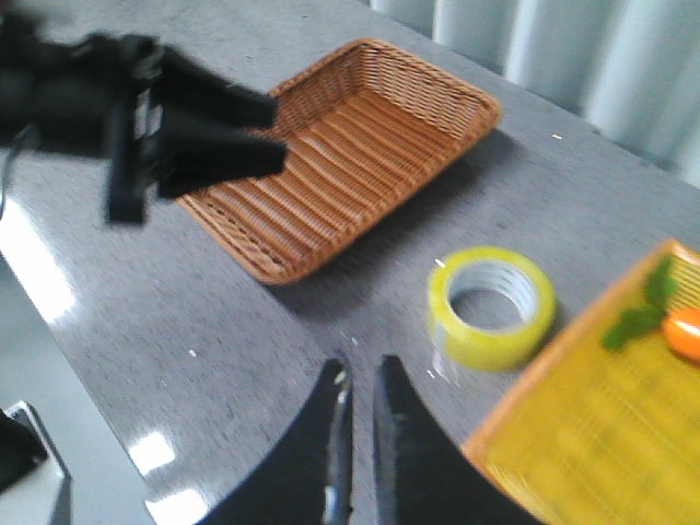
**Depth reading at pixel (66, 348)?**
54.0 centimetres

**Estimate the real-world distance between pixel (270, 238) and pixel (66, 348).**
23.0 centimetres

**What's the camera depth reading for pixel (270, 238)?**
58.7 centimetres

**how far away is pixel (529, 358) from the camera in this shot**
49.1 centimetres

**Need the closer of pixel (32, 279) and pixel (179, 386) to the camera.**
pixel (179, 386)

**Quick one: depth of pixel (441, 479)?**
6.9 centimetres

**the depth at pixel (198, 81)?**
31.4 centimetres

